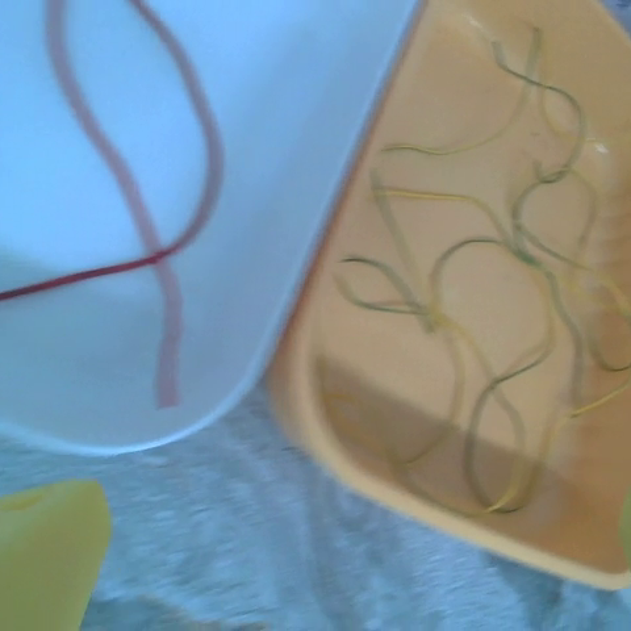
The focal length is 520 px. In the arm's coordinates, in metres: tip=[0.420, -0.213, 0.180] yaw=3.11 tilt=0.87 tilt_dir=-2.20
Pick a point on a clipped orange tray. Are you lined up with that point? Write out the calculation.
Clipped orange tray: pixel (359, 375)
Spot straight below the gripper: (161, 468)
Error right in the picture ≈ 0.098 m
Error up in the picture ≈ 0.046 m
Picture right, in the arm's axes = (cos(yaw), sin(yaw)) = (cos(3.11), sin(3.11)) = (-1.000, 0.032)
Picture up, in the arm's axes = (-sin(yaw), cos(yaw)) = (-0.032, -1.000)
Move = error right × picture right + error up × picture up = 0.098 × (-1.000, 0.032) + 0.046 × (-0.032, -1.000) = (-0.099, -0.043) m
New position = tip + move = (0.420, -0.213) + (-0.099, -0.043) = (0.321, -0.256) m
Distance to move = √((-0.099)² + (-0.043)²) = 0.108 m
Lined up (within 0.02 m)? 0.108 ≥ 0.02, so no
